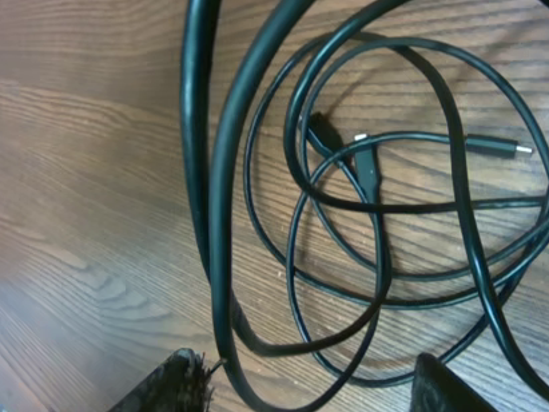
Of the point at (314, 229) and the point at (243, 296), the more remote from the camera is the point at (243, 296).
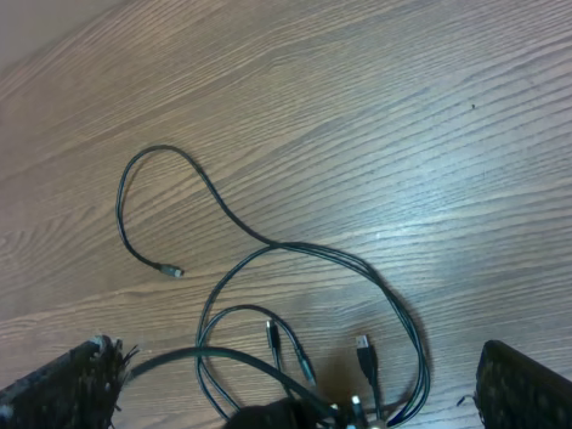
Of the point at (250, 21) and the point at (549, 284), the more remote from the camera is the point at (250, 21).
